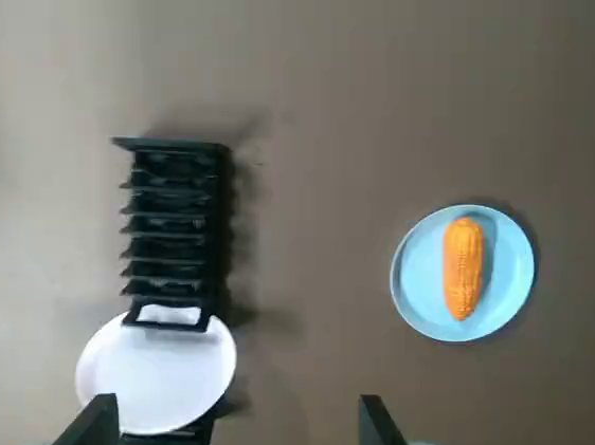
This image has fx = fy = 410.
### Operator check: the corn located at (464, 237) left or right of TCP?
right

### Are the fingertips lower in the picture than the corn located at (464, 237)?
yes

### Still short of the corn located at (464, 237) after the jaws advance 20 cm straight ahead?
yes

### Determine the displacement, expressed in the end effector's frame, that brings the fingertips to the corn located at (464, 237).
right by 25.2 cm; up by 3.7 cm; forward by 35.1 cm

